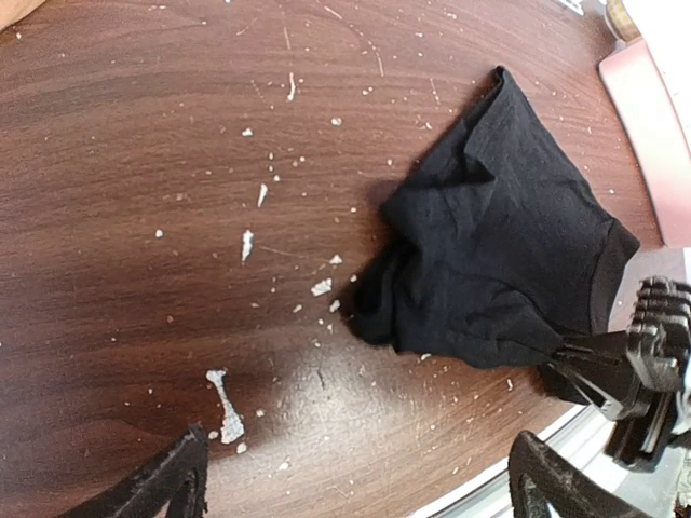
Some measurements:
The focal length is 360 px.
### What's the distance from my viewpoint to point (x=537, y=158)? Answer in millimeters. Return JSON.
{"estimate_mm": 239}

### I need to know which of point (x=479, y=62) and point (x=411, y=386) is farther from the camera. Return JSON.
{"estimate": "point (x=479, y=62)"}

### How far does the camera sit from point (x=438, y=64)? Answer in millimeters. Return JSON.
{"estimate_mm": 205}

